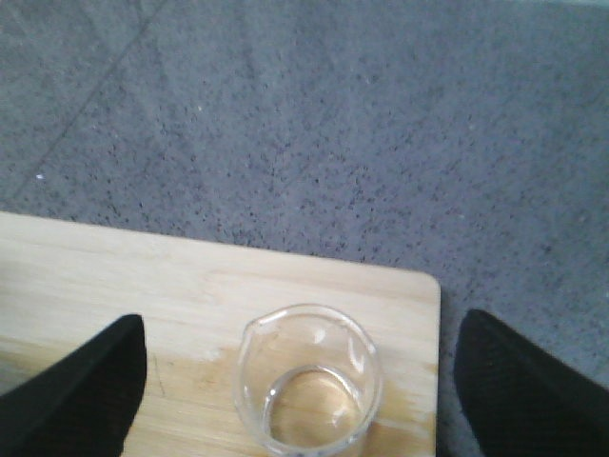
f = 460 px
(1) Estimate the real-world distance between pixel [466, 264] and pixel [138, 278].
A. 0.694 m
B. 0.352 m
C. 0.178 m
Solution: C
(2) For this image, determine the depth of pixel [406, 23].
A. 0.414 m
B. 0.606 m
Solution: A
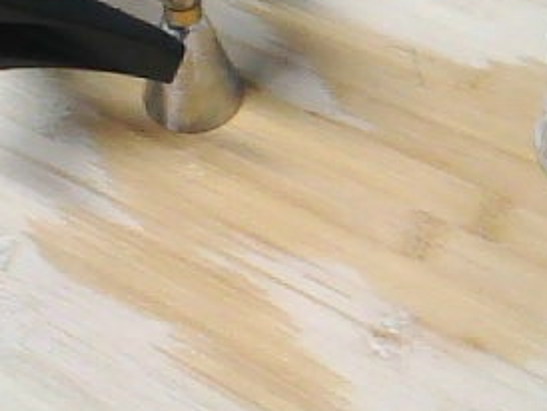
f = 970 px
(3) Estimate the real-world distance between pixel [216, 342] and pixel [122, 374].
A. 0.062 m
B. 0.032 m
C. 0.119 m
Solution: B
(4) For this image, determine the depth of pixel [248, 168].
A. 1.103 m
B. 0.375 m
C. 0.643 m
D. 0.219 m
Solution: B
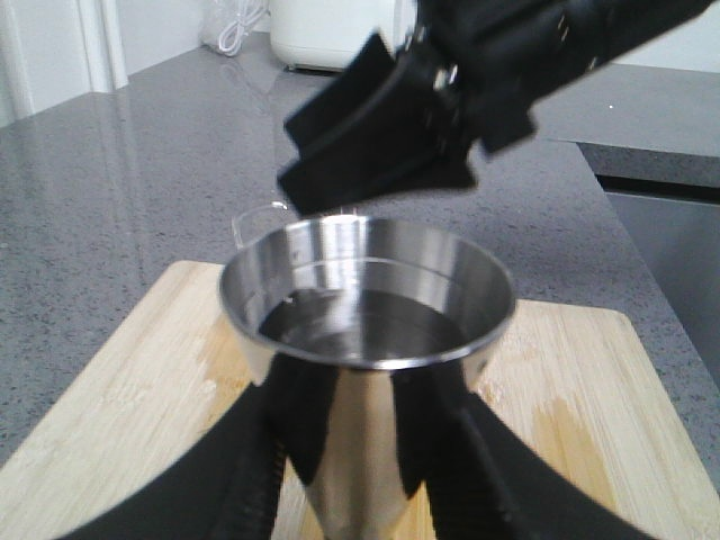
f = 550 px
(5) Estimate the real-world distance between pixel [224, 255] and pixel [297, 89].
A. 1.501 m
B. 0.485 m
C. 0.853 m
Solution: B
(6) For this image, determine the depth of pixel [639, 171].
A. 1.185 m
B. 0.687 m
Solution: B
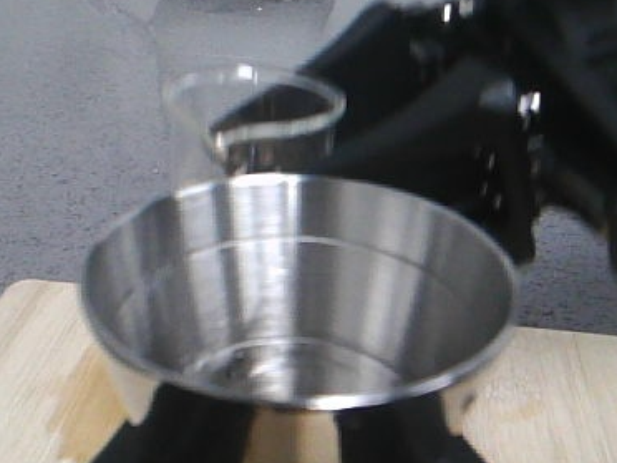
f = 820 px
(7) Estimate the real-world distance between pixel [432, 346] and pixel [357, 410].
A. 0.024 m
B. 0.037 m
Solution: B
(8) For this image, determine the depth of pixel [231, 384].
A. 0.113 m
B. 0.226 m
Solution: A
